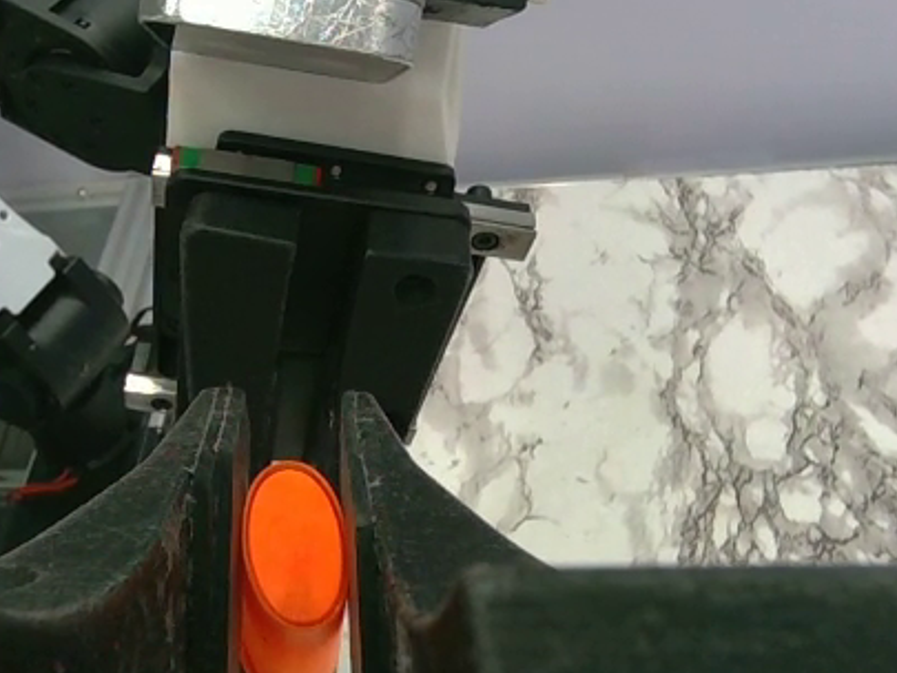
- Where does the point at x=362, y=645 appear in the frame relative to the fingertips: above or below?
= below
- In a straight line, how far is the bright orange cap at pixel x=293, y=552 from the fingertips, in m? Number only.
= 0.032
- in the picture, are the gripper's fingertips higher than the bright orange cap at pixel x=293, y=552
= yes
